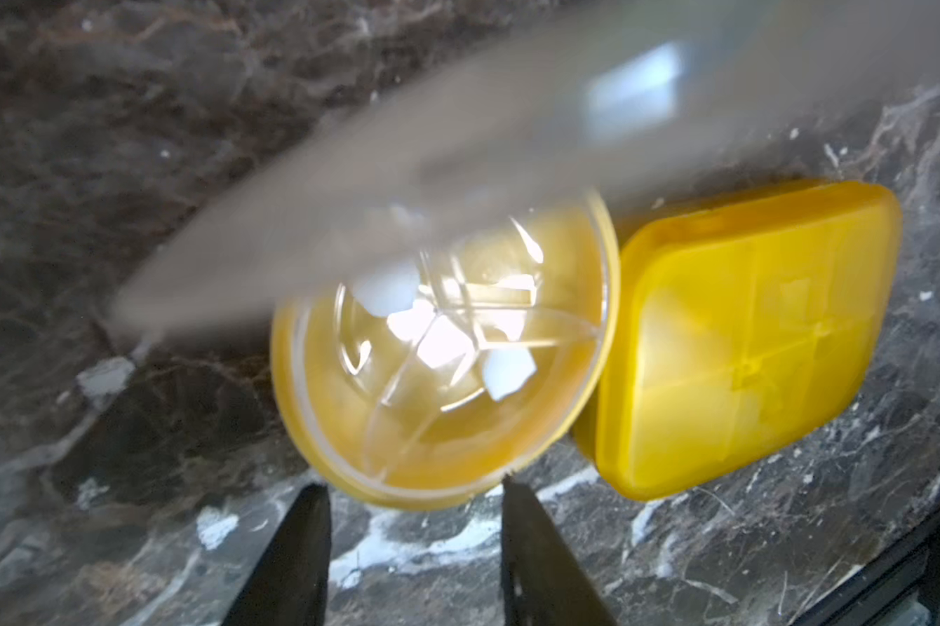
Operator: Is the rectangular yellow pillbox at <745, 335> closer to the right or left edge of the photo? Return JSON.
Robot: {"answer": "right"}
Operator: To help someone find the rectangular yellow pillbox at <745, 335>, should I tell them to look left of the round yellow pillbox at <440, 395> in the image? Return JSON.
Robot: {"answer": "no"}
